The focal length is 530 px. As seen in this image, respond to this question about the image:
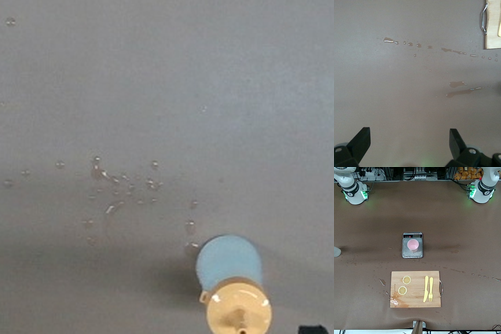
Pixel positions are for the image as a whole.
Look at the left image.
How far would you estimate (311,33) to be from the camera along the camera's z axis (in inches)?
22.66

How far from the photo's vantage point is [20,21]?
59.4cm

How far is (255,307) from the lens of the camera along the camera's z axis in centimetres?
43.6

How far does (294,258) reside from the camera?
596 millimetres

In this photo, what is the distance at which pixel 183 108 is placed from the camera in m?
0.590

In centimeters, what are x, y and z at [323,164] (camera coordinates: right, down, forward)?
(17.3, -0.3, 58.6)

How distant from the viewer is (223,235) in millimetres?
599

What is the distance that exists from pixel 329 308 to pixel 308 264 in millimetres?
55

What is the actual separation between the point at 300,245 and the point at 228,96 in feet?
0.602

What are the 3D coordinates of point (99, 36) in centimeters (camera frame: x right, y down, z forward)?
(-7.5, -14.6, 58.9)

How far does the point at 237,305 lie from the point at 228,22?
1.009 ft

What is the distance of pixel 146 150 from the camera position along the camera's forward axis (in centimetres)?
59.6

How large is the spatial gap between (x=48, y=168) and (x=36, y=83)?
0.318 ft

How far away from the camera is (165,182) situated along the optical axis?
0.597 m
